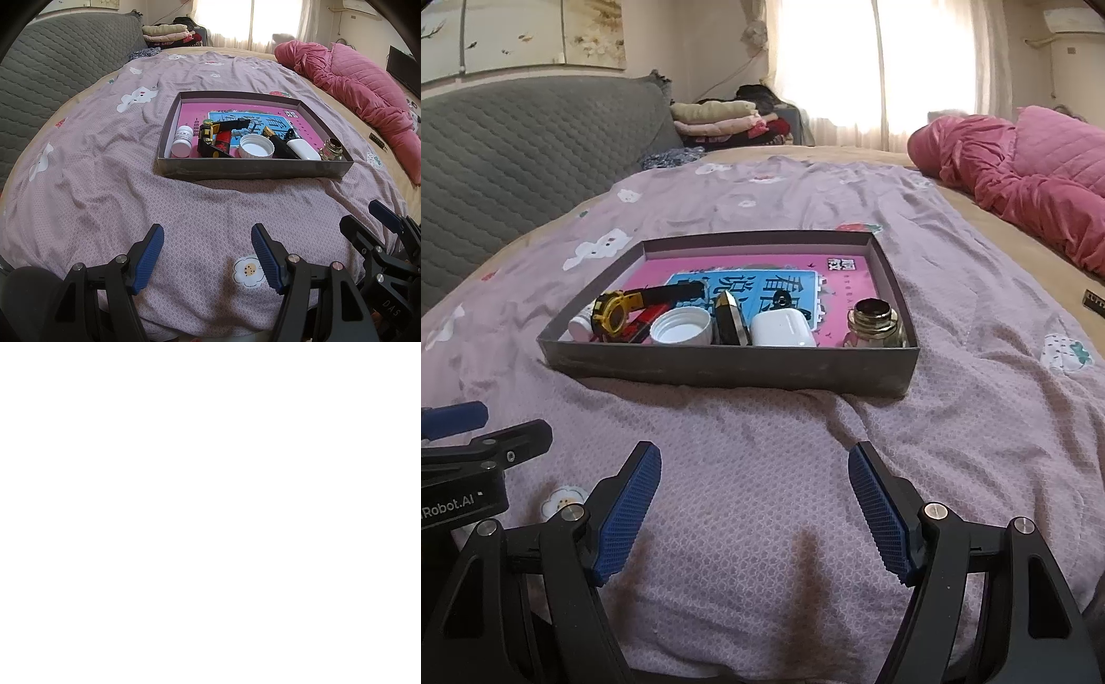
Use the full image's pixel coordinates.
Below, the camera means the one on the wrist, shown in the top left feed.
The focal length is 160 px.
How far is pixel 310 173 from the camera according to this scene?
0.650ft

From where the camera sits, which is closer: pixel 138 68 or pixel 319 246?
pixel 319 246

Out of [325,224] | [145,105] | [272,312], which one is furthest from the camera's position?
[145,105]

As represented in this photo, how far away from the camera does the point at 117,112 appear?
312 mm

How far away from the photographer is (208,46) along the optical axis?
184.7cm

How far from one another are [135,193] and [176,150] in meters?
0.077

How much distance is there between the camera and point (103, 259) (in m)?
0.132

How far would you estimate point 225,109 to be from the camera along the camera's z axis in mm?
312

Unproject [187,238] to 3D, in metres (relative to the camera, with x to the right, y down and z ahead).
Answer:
(-0.020, 0.054, 0.155)

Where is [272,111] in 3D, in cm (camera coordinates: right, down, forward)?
(14.5, -16.2, 31.8)

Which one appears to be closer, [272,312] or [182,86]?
[272,312]

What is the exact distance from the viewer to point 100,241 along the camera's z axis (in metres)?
0.143

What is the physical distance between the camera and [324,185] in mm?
203

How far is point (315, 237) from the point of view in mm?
153

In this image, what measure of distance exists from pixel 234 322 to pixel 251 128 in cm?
28.1

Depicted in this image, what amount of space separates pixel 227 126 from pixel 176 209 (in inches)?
5.71

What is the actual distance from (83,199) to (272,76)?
715 mm
